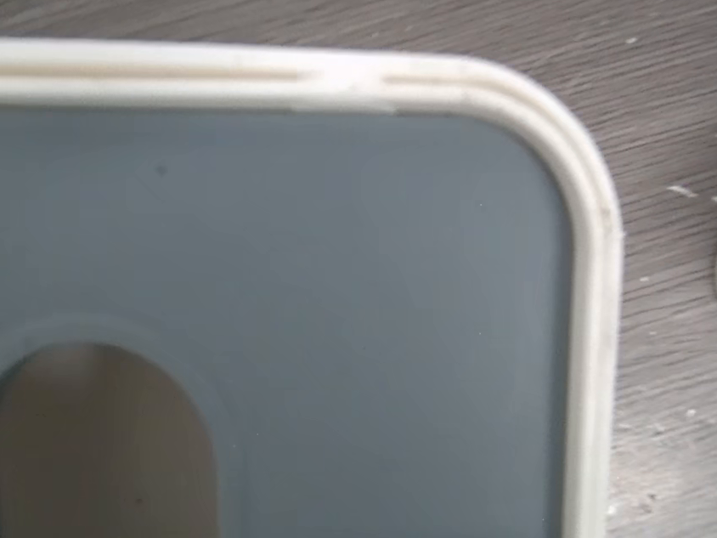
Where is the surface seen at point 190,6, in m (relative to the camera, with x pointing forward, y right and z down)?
(0.190, -0.052, -0.077)

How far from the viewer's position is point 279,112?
0.207ft

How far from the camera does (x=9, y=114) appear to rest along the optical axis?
0.212 ft

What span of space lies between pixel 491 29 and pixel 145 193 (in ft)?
0.523

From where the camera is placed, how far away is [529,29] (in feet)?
0.630

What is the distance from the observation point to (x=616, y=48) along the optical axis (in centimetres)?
19.2

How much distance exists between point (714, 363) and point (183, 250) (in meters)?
0.189

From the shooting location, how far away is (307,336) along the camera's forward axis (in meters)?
0.063

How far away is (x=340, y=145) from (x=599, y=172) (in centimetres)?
2.8

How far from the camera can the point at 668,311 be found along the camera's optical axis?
0.186 metres

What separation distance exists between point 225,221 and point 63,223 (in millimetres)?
18

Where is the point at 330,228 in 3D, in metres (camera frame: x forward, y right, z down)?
(0.062, -0.003, -0.004)

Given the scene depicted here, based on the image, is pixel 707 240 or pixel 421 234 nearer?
pixel 421 234

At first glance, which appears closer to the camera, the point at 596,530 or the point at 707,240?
the point at 596,530

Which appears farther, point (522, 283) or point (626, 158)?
point (626, 158)

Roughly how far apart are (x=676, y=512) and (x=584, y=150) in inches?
6.73

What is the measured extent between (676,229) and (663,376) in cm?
4.7

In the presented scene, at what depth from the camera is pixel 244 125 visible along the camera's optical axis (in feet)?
0.207

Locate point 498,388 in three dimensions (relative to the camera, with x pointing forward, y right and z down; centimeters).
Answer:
(6.2, 1.6, 1.3)

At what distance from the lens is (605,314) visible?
61 mm

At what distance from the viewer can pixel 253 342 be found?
0.206 ft
